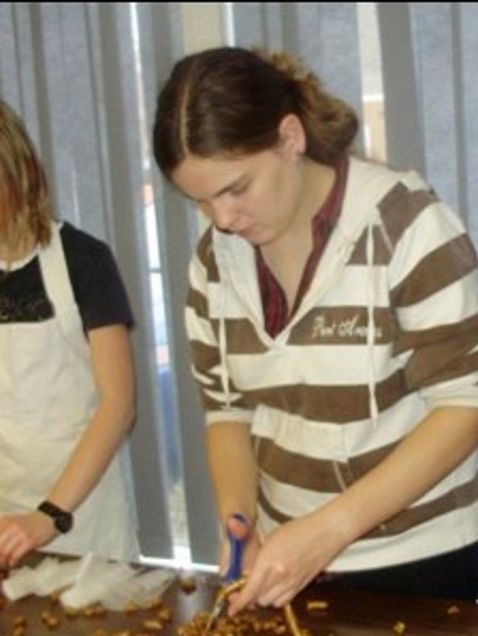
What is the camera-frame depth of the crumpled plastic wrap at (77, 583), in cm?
158.6
